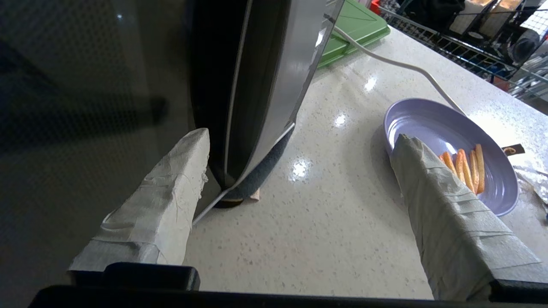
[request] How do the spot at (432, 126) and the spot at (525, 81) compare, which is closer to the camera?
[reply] the spot at (432, 126)
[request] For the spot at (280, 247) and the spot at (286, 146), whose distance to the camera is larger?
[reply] the spot at (286, 146)
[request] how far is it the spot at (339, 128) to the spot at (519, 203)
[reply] 27.7 centimetres
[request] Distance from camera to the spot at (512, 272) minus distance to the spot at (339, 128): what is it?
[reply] -33.3 centimetres
